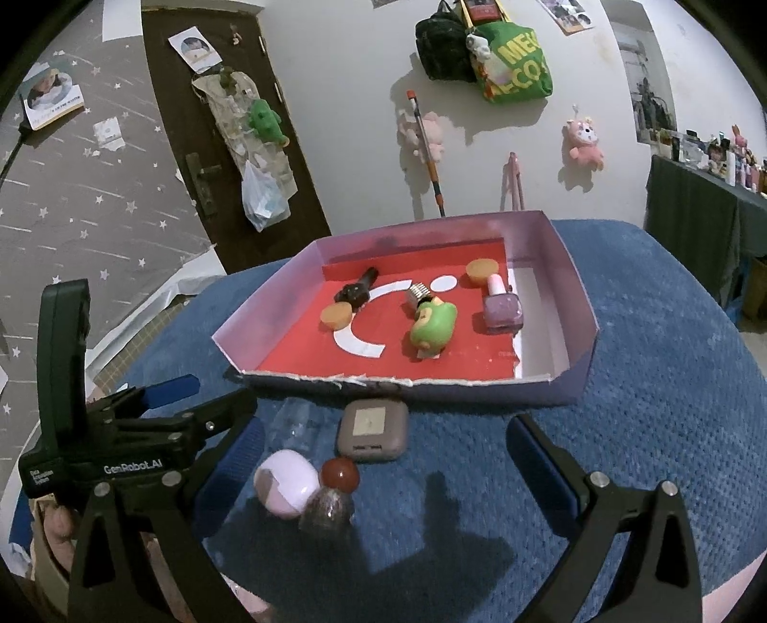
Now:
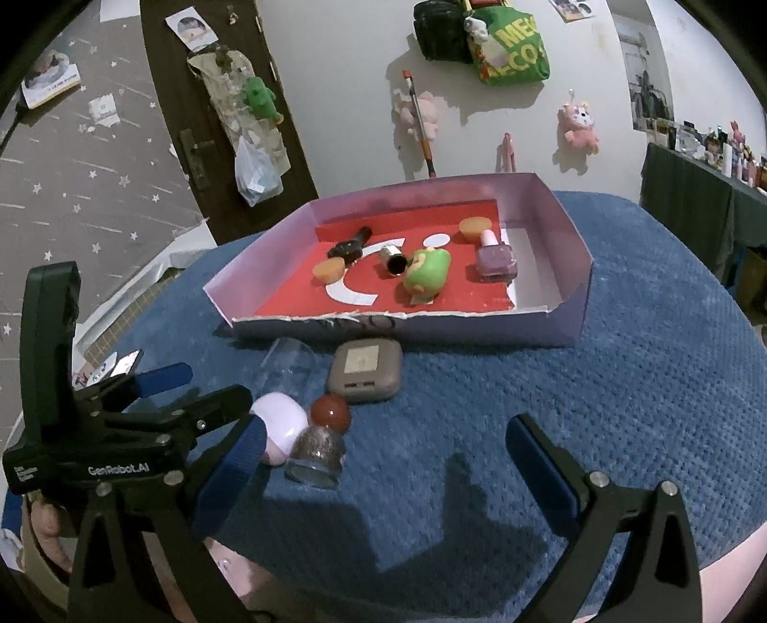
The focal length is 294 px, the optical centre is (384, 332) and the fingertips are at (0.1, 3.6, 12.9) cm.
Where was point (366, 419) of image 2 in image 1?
[374, 478]
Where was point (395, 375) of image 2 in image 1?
[401, 438]
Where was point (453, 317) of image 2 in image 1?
[457, 386]
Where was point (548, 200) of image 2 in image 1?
[555, 244]
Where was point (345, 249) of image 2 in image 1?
[352, 293]
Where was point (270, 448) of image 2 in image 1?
[282, 504]
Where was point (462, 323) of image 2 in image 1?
[466, 390]
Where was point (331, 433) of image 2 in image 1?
[341, 494]
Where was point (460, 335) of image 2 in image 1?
[465, 397]
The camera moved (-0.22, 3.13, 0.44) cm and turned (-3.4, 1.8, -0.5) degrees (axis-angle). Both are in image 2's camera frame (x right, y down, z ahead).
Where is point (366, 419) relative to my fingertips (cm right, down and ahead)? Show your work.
Match in image 1: (374, 478)
Lens distortion: too large to triangulate
Depth ~ 17.9 cm
Right of the camera = (x - centre x) * depth / focal length = (366 - 384) * 17.9 / 294 = -1.1 cm
Down from the camera = (y - centre y) * depth / focal length = (419 - 332) * 17.9 / 294 = 5.3 cm
From the fingertips = (right, down, depth) - fingertips = (-1.1, 5.3, 17.9) - (0.1, 3.6, 12.9) = (-1.2, 1.7, 5.0) cm
Between the fingers? no
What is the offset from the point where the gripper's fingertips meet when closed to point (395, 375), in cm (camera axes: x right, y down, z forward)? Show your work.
Match in image 1: (401, 438)
Lens distortion: too large to triangulate
Depth ~ 18.1 cm
Right of the camera = (x - centre x) * depth / focal length = (395 - 384) * 18.1 / 294 = 0.7 cm
Down from the camera = (y - centre y) * depth / focal length = (375 - 332) * 18.1 / 294 = 2.6 cm
From the fingertips = (right, down, depth) - fingertips = (0.7, 2.6, 18.1) - (0.1, 3.6, 12.9) = (0.6, -1.0, 5.2) cm
Between the fingers? no
